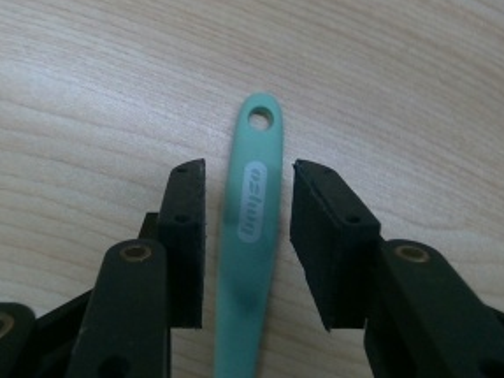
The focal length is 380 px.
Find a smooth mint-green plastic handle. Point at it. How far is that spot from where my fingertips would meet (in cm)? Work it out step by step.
Where the fingertips would meet: pixel (247, 189), depth ≈ 11.2 cm
Smooth mint-green plastic handle: pixel (250, 224), depth ≈ 9.8 cm
Ahead = object depth − fingertip depth = 9.8 − 11.2 = -1.4 cm
Right of the fingertips ≈ 0.0 cm
Down from the fingertips ≈ 0.8 cm
Straight-line distance = √(ahead² + right² + down²) = √((-1.4)² + 0.0² + 0.8²) = 1.6 cm
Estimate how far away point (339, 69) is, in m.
0.13
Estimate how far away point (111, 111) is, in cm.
12.7
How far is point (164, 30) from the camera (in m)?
0.13
